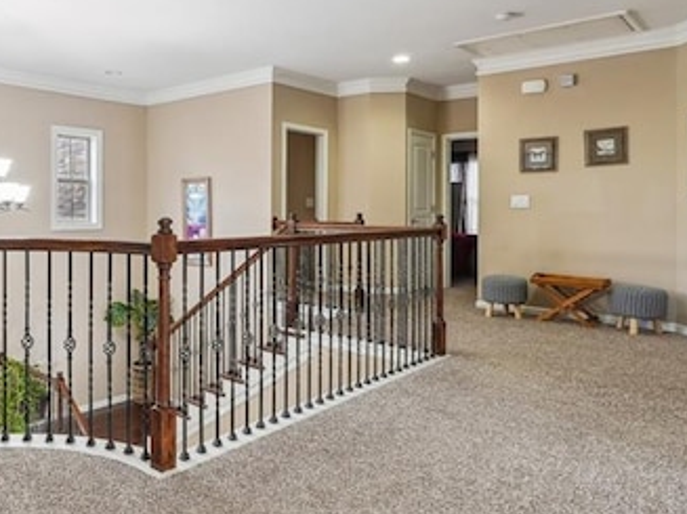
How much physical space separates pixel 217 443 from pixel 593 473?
1.65 meters

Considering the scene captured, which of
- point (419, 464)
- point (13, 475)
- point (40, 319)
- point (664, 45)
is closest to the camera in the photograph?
point (13, 475)

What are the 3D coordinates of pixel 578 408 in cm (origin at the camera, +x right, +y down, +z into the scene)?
(127, 84, 377)

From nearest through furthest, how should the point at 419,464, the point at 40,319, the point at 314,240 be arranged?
1. the point at 419,464
2. the point at 314,240
3. the point at 40,319

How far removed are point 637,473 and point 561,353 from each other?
221 centimetres

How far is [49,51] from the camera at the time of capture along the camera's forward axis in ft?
18.8

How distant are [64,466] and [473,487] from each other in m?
1.72

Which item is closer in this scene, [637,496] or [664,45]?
[637,496]

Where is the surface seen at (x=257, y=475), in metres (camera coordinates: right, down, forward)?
(-0.38, 0.93, 2.59)

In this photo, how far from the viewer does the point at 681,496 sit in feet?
8.95

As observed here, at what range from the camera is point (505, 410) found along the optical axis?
12.0 ft

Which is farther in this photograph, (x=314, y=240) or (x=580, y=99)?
(x=580, y=99)

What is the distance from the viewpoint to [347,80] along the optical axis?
7816mm

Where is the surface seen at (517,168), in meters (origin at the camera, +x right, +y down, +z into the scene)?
(1.78, -0.96, 6.90)

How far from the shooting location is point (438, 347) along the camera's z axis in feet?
16.1

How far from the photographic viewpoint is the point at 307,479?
8.52 feet

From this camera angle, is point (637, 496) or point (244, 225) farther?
point (244, 225)

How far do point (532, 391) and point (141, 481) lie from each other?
8.37ft

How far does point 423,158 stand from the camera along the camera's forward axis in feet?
27.2

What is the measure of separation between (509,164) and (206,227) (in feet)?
12.0

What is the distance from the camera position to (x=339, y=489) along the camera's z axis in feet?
8.29

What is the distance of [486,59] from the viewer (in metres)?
6.81

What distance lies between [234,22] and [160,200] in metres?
3.57
